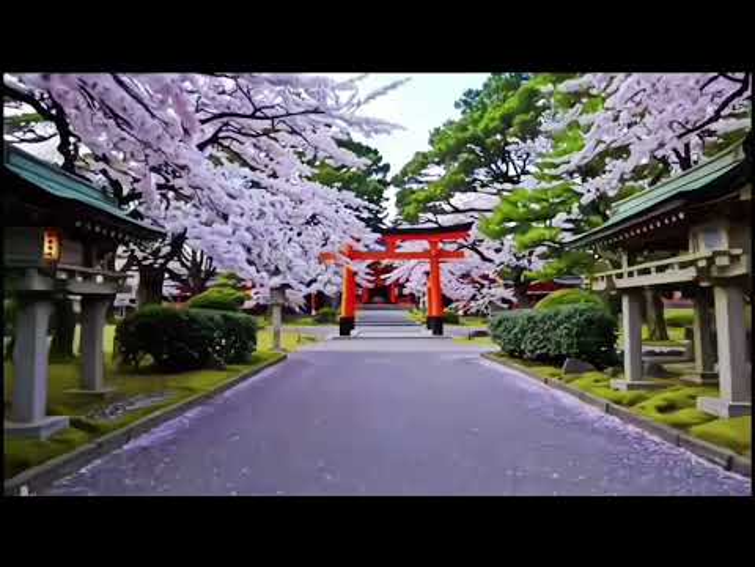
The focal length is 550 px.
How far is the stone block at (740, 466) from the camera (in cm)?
487.5
